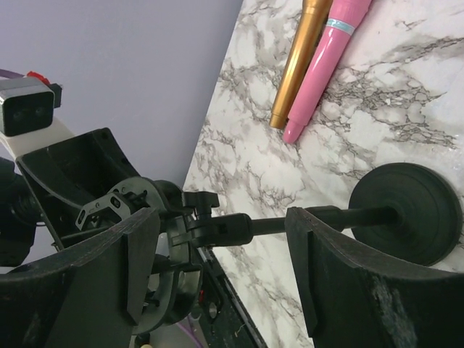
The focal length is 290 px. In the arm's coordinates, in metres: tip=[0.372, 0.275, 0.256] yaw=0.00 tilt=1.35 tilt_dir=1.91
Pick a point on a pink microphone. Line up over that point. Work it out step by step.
Pink microphone: pixel (346, 14)
Going straight down, the gripper lands at: (422, 233)
Gap right in the image ≈ -0.023 m
Gap up in the image ≈ 0.270 m
Image right, in the arm's axes = (cos(yaw), sin(yaw)) = (cos(0.00), sin(0.00)) = (1.000, 0.000)
Image up, in the arm's axes = (-sin(yaw), cos(yaw)) = (0.000, 1.000)
Move = gap right * image right + gap up * image up = -0.023 * (1.000, 0.000) + 0.270 * (0.000, 1.000) = (-0.023, 0.270) m
New position = tip + move = (0.372, 0.275) + (-0.023, 0.270) = (0.349, 0.545) m
Length of the move = sqrt((-0.023)^2 + 0.270^2) = 0.271 m
Lined up already (within 0.02 m)? 0.271 >= 0.02, so no
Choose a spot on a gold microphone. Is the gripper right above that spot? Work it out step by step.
Gold microphone: pixel (315, 12)
Going straight down, the gripper lands at: (422, 233)
Gap right in the image ≈ -0.071 m
Gap up in the image ≈ 0.317 m
Image right, in the arm's axes = (cos(yaw), sin(yaw)) = (cos(0.00), sin(0.00)) = (1.000, 0.000)
Image up, in the arm's axes = (-sin(yaw), cos(yaw)) = (0.000, 1.000)
Move = gap right * image right + gap up * image up = -0.071 * (1.000, 0.000) + 0.317 * (0.000, 1.000) = (-0.071, 0.317) m
New position = tip + move = (0.372, 0.275) + (-0.071, 0.317) = (0.301, 0.592) m
Length of the move = sqrt((-0.071)^2 + 0.317^2) = 0.325 m
Lined up (within 0.02 m)? 0.325 >= 0.02, so no
